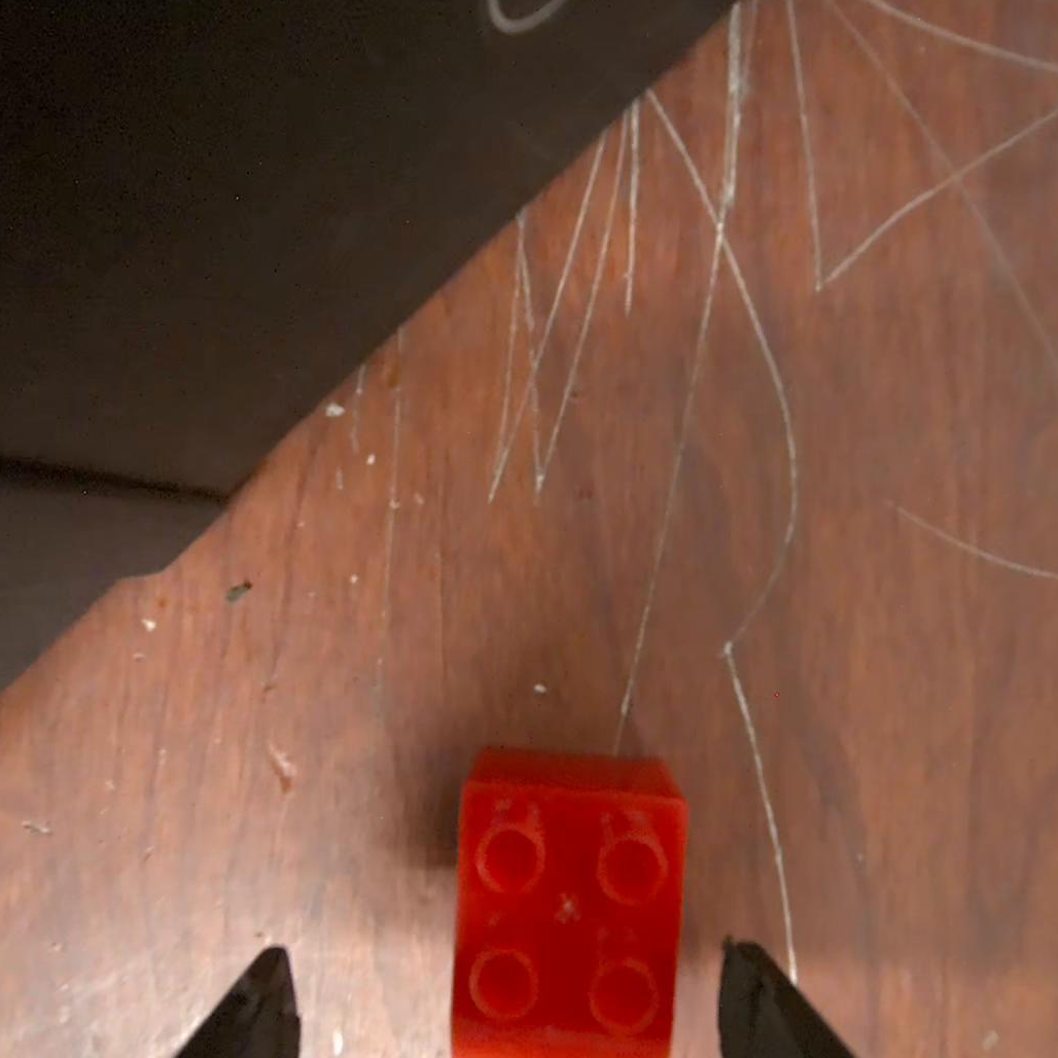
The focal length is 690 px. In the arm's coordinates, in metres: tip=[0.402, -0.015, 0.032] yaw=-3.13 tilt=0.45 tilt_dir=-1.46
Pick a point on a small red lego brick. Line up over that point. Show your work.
Small red lego brick: at (565, 919)
Where the gripper would land: (520, 980)
Offset right in the picture ~ 0.007 m
Offset up in the picture ~ 0.008 m
Picture right, in the arm's axes = (cos(yaw), sin(yaw)) = (cos(-3.13), sin(-3.13)) = (-1.000, -0.012)
Picture up, in the arm's axes = (-sin(yaw), cos(yaw)) = (0.012, -1.000)
Move = offset right * picture right + offset up * picture up = 0.007 * (-1.000, -0.012) + 0.008 * (0.012, -1.000) = (-0.007, -0.008) m
Goal = tip + move = (0.402, -0.015) + (-0.007, -0.008) = (0.395, -0.023) m
Length of the move = sqrt((-0.007)**2 + (-0.008)**2) = 0.011 m
Lined up before moving (within 0.02 m)? 0.011 < 0.02, so yes
